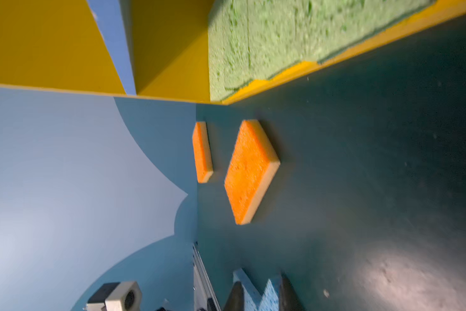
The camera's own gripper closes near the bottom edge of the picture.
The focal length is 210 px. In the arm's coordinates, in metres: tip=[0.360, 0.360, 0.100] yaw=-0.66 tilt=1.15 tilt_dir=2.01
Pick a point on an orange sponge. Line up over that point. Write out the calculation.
Orange sponge: pixel (254, 161)
Going straight down, the gripper lands at: (376, 253)
Gap right in the image ~ -0.127 m
Gap up in the image ~ 0.055 m
Image right, in the arm's axes = (cos(yaw), sin(yaw)) = (cos(-0.66), sin(-0.66)) = (0.790, -0.613)
Image up, in the arm's axes = (-sin(yaw), cos(yaw)) = (0.613, 0.790)
Move = gap right * image right + gap up * image up = -0.127 * (0.790, -0.613) + 0.055 * (0.613, 0.790) = (-0.067, 0.121) m
New position = tip + move = (0.360, 0.360) + (-0.067, 0.121) = (0.293, 0.481) m
Distance to move = sqrt((-0.067)**2 + 0.121**2) = 0.138 m
Lined up already (within 0.02 m)? 0.138 >= 0.02, so no
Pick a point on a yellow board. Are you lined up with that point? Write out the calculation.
Yellow board: pixel (44, 48)
Going straight down, the gripper lands at: (376, 253)
Gap right in the image ~ -0.243 m
Gap up in the image ~ 0.172 m
Image right, in the arm's axes = (cos(yaw), sin(yaw)) = (cos(-0.66), sin(-0.66)) = (0.790, -0.613)
Image up, in the arm's axes = (-sin(yaw), cos(yaw)) = (0.613, 0.790)
Move = gap right * image right + gap up * image up = -0.243 * (0.790, -0.613) + 0.172 * (0.613, 0.790) = (-0.087, 0.285) m
New position = tip + move = (0.360, 0.360) + (-0.087, 0.285) = (0.273, 0.645) m
Distance to move = sqrt((-0.087)**2 + 0.285**2) = 0.298 m
Lined up (within 0.02 m)? 0.298 >= 0.02, so no
